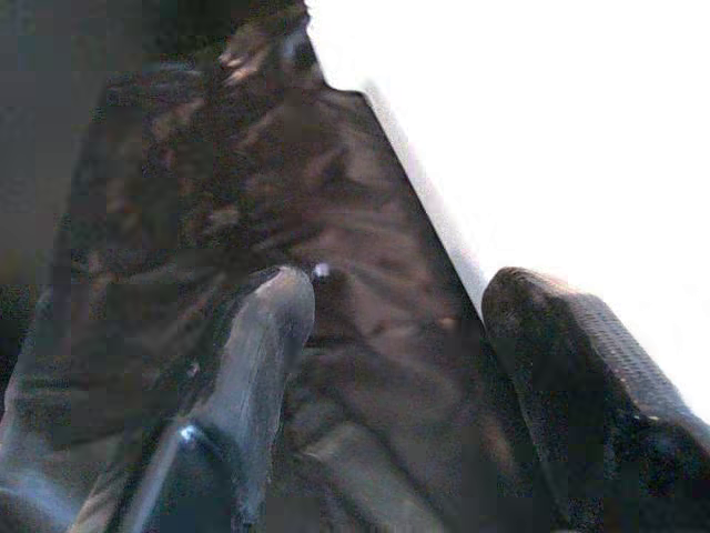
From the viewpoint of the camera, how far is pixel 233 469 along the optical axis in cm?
6.3

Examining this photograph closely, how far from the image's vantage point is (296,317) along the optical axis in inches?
3.52

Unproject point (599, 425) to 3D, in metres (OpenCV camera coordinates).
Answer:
(0.033, 0.022, 0.062)

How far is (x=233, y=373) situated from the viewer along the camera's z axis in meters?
0.061

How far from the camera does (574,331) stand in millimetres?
68

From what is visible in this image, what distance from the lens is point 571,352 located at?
0.067m

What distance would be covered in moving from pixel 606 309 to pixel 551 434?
2.2cm

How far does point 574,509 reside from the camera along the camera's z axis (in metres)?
0.067

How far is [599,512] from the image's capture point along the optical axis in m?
0.064

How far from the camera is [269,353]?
0.072 meters

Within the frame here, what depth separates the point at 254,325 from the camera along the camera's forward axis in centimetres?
7.0

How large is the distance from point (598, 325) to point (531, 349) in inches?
0.54

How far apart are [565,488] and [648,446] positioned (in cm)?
1.8

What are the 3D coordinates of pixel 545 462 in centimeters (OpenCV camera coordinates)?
(3.1, 3.3, 7.5)

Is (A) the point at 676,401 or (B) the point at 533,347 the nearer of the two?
(A) the point at 676,401

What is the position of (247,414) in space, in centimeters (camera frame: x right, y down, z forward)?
(-1.7, 2.1, 6.5)

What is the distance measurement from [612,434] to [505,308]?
0.108 ft

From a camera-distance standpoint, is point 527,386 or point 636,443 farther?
point 527,386

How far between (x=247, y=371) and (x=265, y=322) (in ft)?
0.035
